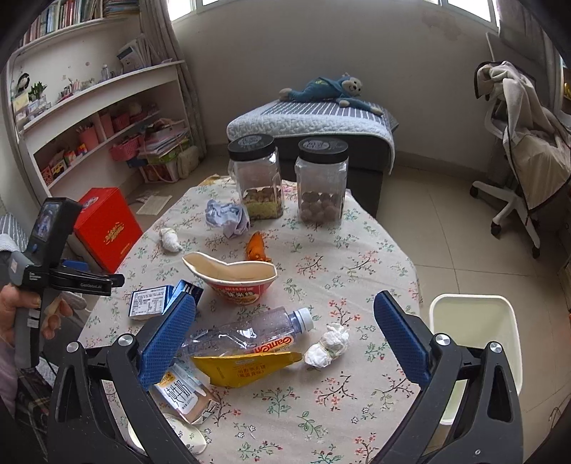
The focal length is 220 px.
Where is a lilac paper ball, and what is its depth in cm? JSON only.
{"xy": [228, 214], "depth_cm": 41.1}
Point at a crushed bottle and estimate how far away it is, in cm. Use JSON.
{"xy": [250, 334], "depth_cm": 25.1}
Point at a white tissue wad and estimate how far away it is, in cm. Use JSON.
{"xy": [328, 346], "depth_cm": 24.4}
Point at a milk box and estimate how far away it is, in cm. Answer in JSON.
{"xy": [186, 396], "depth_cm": 19.8}
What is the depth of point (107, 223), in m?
0.664
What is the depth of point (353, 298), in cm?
32.4
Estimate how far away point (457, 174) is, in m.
1.033
